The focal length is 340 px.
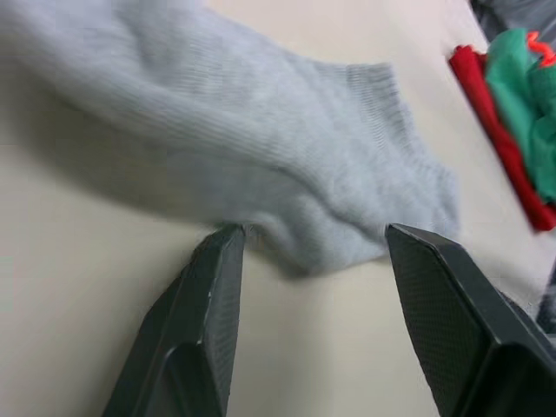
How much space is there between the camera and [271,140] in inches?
3.15

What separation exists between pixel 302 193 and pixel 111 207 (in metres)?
0.05

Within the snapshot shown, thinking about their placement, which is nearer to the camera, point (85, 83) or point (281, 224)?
point (85, 83)

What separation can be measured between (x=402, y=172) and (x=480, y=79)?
0.865 feet

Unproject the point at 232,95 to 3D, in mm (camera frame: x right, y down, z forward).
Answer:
(-11, -27, 81)

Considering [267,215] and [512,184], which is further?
[512,184]

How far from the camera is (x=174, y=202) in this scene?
0.09 meters

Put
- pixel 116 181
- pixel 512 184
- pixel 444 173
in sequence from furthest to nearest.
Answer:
pixel 512 184
pixel 444 173
pixel 116 181

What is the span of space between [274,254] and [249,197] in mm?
20

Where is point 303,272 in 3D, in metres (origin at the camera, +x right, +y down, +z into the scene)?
(0.008, 0.020, 0.107)

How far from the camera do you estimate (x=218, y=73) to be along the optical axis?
0.261 feet

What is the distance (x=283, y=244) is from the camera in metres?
0.10

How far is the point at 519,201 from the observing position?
1.041 feet

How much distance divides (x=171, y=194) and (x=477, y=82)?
0.36 m

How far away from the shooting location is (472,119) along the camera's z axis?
0.31 m

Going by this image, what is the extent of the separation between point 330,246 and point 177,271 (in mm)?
45

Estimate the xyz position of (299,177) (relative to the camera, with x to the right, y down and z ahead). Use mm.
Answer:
(6, -8, 93)

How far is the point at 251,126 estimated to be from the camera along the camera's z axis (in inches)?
3.01

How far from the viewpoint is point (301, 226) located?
9.9 cm

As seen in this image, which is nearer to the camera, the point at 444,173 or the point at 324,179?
the point at 324,179

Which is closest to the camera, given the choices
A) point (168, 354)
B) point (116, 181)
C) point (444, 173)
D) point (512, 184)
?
point (168, 354)

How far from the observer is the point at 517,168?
32.9 cm

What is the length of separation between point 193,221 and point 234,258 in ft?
0.06
